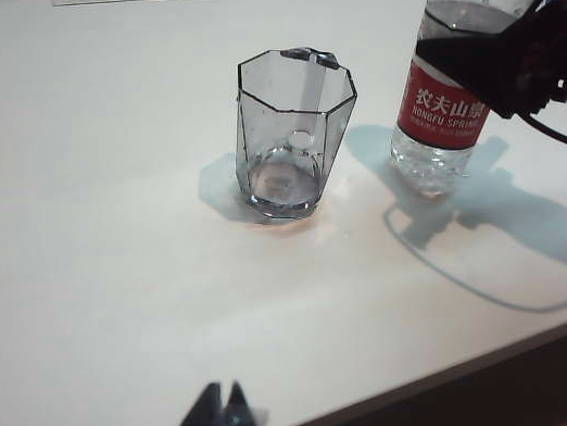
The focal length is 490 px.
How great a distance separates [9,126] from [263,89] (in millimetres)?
228

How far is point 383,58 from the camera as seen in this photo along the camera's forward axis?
1.885 feet

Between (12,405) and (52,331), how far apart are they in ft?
0.15

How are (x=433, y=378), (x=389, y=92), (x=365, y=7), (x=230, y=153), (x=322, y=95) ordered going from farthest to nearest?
1. (x=365, y=7)
2. (x=389, y=92)
3. (x=230, y=153)
4. (x=322, y=95)
5. (x=433, y=378)

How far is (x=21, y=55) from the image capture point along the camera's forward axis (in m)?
0.50

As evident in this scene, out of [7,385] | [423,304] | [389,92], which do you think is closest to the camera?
[7,385]

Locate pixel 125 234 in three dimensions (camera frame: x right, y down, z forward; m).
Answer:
(-0.112, 0.015, 0.348)

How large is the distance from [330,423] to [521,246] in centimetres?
20.8

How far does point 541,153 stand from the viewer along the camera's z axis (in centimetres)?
47.1

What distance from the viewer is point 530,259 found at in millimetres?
375

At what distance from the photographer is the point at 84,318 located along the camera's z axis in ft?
0.98

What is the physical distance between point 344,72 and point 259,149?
7.9cm

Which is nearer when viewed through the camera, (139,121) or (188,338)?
(188,338)

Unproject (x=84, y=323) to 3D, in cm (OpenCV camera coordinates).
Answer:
(-12.0, 6.6, 29.7)

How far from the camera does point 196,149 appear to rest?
0.42m

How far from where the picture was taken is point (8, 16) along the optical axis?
1.804ft

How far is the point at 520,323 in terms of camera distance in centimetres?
33.3

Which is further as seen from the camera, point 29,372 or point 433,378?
point 433,378

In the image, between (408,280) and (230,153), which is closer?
(408,280)

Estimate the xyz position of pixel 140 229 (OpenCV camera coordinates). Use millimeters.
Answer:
(-103, 12, 352)

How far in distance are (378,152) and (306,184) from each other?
12.0 cm

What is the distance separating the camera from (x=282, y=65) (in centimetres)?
35.1

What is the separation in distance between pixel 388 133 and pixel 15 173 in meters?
0.32
